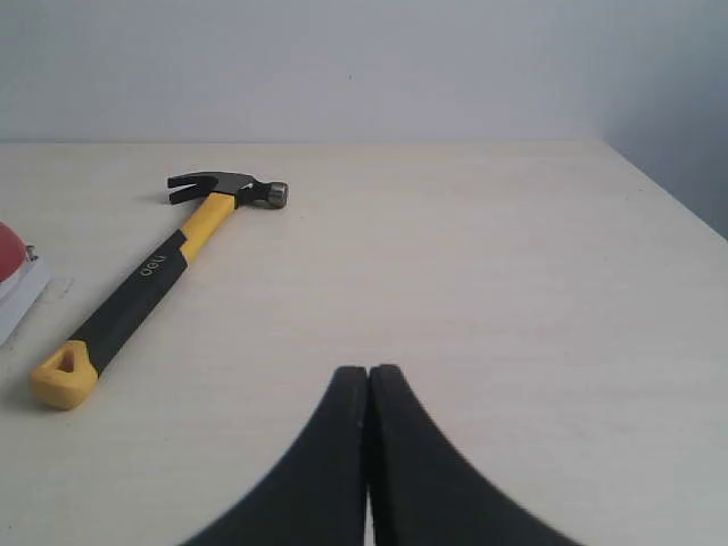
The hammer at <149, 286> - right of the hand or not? No.
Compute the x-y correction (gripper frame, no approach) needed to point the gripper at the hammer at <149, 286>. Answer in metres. 0.147 metres to the left, 0.088 metres down.
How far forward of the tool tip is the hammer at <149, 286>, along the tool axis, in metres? 0.261 metres.
